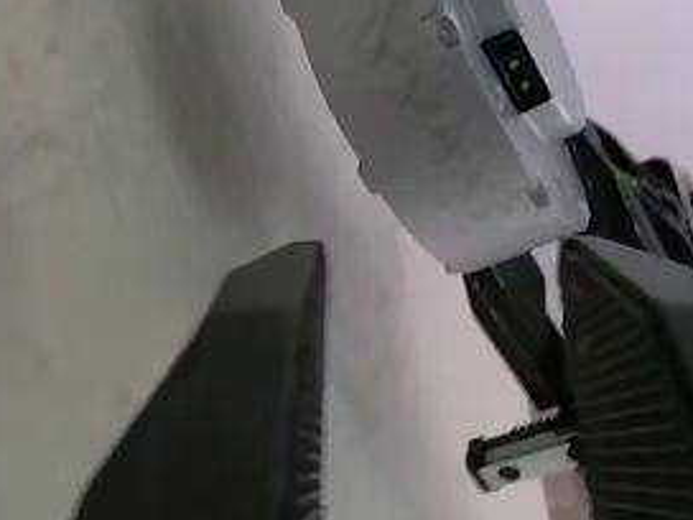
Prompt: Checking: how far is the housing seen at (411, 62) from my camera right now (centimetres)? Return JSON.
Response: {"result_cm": 16.7}

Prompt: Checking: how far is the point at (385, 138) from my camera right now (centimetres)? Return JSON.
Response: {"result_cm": 17.3}

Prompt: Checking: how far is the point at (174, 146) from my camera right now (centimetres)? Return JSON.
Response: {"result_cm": 19.9}

